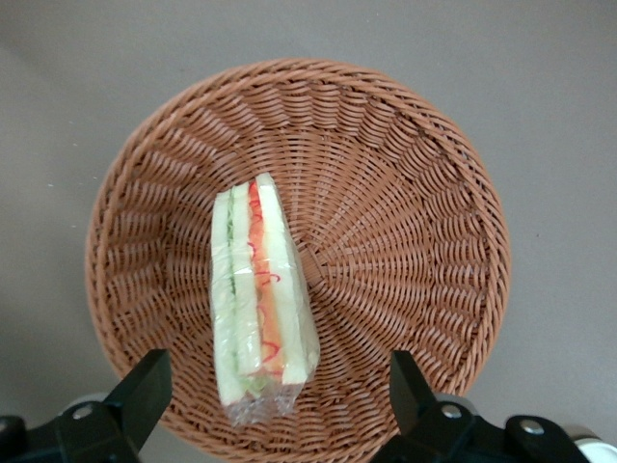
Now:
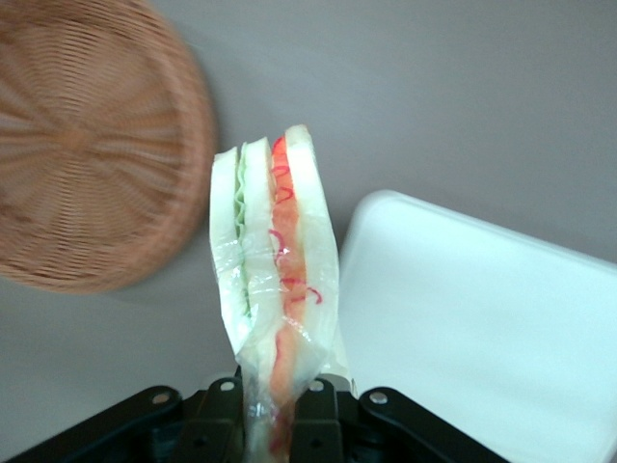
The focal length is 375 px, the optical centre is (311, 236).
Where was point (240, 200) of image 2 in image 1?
moved
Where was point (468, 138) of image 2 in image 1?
out of view
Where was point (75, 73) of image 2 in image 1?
[337, 196]
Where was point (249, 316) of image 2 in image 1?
moved
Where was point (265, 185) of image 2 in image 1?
moved
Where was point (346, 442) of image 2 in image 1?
on the gripper
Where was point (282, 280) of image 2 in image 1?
moved
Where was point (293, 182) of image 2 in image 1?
moved
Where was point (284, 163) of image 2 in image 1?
moved
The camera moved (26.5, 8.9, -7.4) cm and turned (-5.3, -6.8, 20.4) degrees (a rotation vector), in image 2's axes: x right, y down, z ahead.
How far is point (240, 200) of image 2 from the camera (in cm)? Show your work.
In image 1: it moved, so can't triangulate
Depth by eye: about 14.7 cm
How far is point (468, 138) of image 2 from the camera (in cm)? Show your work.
In image 1: out of view, so can't triangulate
Depth by eye: about 37.6 cm
